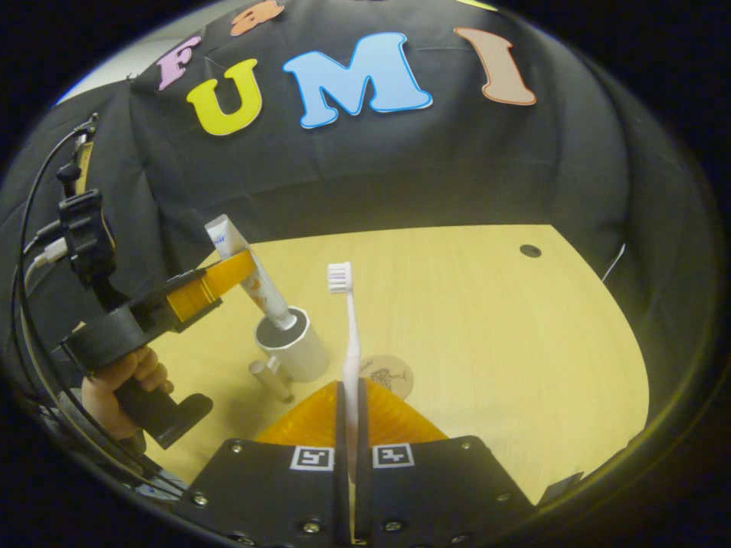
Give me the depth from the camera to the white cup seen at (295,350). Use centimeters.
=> 26.0
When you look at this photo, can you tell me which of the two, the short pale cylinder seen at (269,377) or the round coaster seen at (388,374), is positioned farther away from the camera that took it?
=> round coaster
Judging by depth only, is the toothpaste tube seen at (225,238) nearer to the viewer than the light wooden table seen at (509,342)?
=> Yes
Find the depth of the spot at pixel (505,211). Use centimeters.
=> 55.8
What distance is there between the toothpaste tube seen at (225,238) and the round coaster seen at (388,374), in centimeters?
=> 27.1
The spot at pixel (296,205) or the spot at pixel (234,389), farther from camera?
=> spot at pixel (296,205)
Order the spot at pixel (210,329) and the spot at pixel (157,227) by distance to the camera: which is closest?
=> spot at pixel (210,329)
